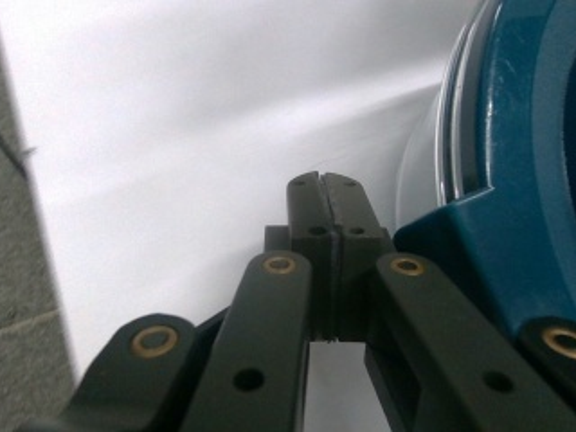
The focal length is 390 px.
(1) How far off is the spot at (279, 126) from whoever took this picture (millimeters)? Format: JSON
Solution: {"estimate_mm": 142}
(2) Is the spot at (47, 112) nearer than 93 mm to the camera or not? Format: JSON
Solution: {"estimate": false}
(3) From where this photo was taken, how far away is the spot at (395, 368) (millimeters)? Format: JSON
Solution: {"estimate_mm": 73}
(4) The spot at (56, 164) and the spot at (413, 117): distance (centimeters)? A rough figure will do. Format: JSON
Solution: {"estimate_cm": 13}
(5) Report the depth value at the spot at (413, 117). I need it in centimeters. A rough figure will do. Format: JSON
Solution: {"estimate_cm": 15}
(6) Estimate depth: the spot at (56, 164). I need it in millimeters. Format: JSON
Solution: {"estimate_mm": 131}
